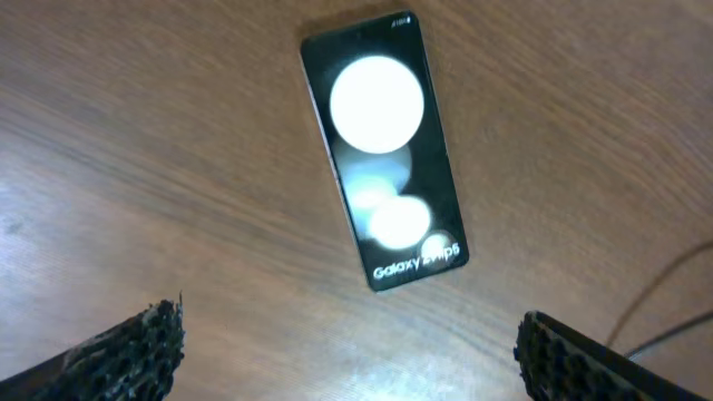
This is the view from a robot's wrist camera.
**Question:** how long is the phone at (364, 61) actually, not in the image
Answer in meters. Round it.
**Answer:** My estimate is 0.17 meters.

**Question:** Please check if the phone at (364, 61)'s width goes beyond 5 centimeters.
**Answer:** Yes.

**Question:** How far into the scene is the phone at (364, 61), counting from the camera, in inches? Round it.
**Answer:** 9 inches.

